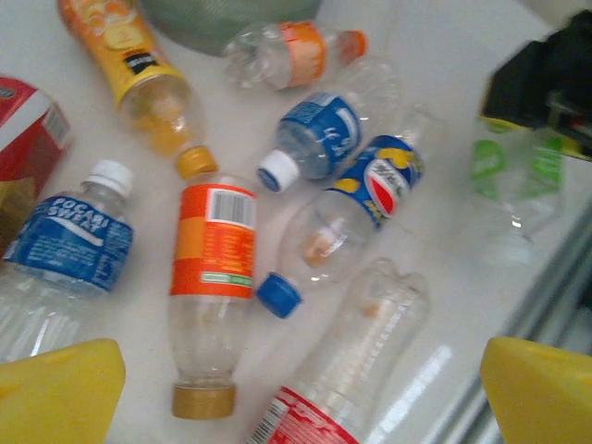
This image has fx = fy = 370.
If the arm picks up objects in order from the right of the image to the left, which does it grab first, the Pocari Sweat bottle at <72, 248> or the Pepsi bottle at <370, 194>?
the Pepsi bottle
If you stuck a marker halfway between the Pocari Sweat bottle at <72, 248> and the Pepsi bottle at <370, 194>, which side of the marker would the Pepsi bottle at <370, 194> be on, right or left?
right
